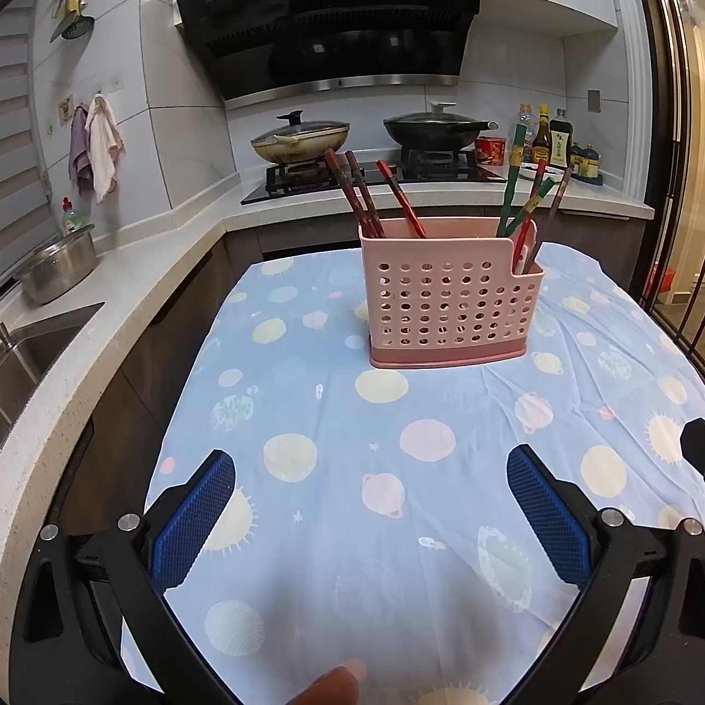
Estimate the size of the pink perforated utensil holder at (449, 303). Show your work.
Real size ≈ 15.9 cm
Opposite edges: (450, 217), (457, 365)
Size in the image = √((457 − 450)² + (365 − 217)²) = 148 px
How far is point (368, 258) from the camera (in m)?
0.289
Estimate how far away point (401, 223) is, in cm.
32.2
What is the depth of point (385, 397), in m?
0.329
